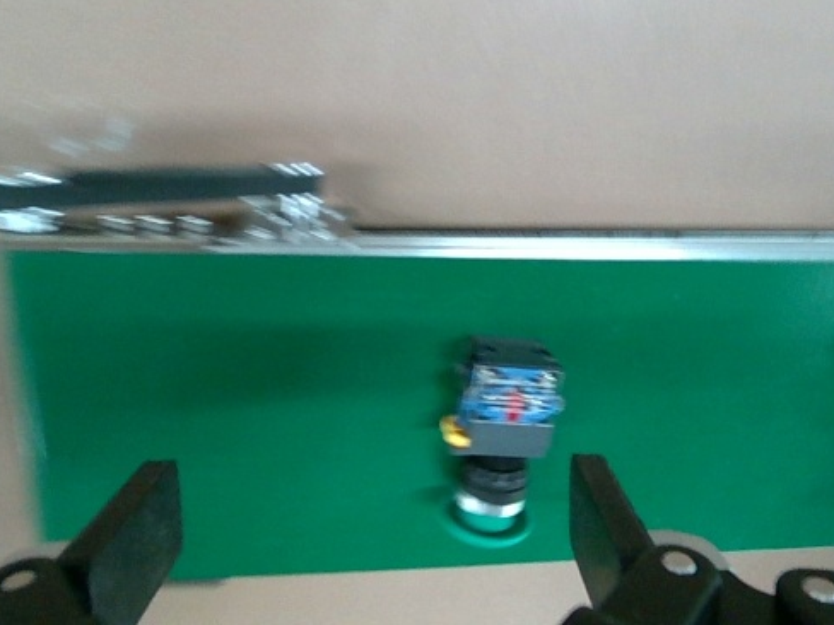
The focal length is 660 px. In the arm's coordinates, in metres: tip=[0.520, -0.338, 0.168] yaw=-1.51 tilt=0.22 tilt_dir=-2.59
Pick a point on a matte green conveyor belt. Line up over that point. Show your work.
Matte green conveyor belt: at (740, 386)
Where the gripper would land: (367, 309)
Gap right in the image ≈ 0.163 m
Gap up in the image ≈ -0.047 m
Image right, in the arm's axes = (cos(yaw), sin(yaw)) = (cos(-1.51), sin(-1.51)) = (0.061, -0.998)
Image up, in the arm's axes = (-sin(yaw), cos(yaw)) = (0.998, 0.061)
Move = gap right × image right + gap up × image up = 0.163 × (0.061, -0.998) + (-0.047) × (0.998, 0.061) = (-0.037, -0.166) m
Goal = tip + move = (0.520, -0.338) + (-0.037, -0.166) = (0.483, -0.504) m
Distance to move = √((-0.037)² + (-0.166)²) = 0.170 m
Already lined up (within 0.02 m)? 0.170 ≥ 0.02, so no
